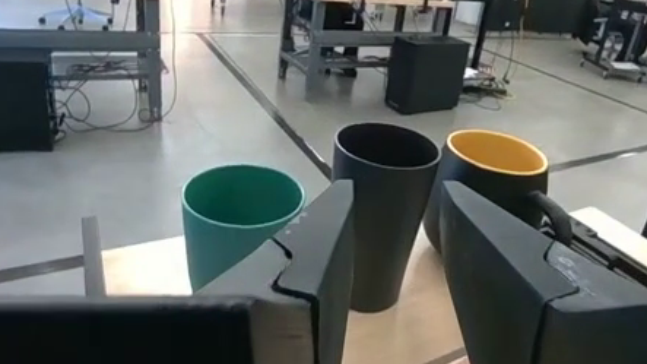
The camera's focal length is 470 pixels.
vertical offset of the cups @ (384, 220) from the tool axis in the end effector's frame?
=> down by 11.8 cm
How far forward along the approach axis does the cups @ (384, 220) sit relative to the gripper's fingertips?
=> approximately 18.5 cm
